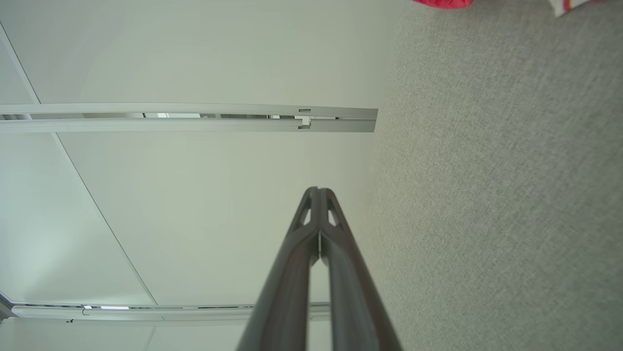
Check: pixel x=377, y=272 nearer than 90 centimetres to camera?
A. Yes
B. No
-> A
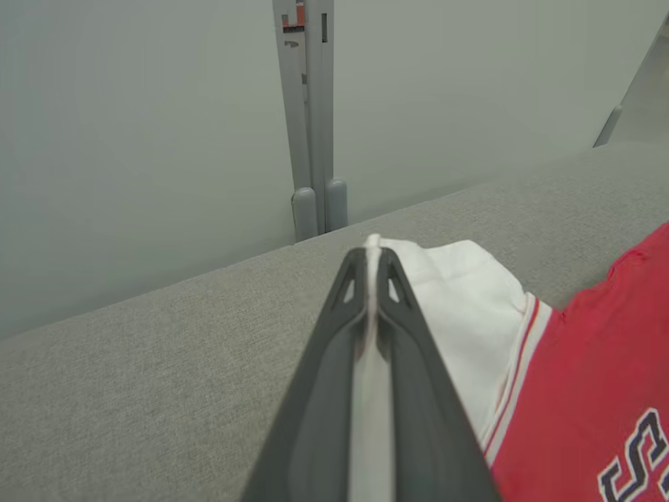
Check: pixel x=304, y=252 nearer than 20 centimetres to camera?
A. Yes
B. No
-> B
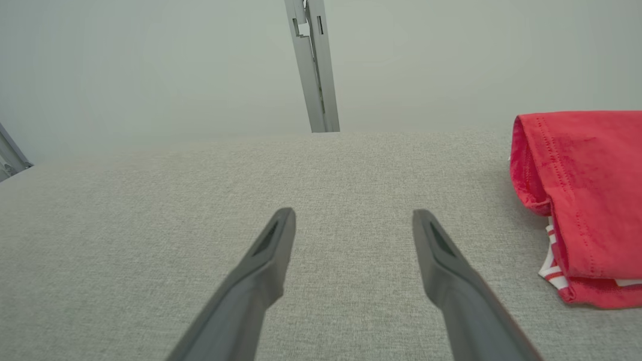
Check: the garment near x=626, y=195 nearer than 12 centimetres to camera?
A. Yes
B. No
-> B
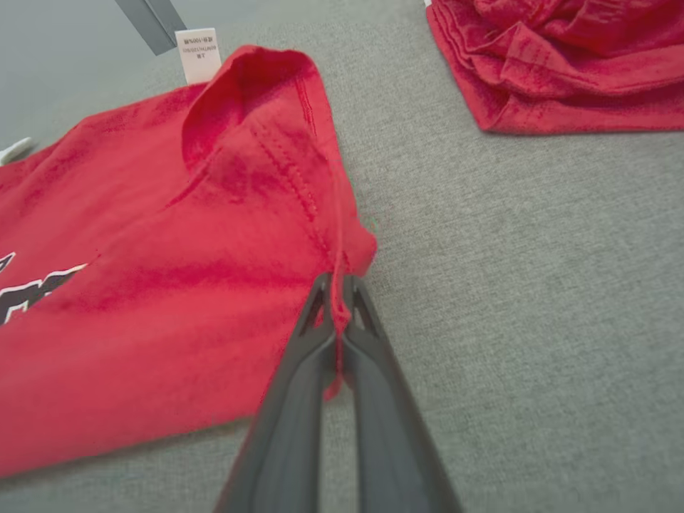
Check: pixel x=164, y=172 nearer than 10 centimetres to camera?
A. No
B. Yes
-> A
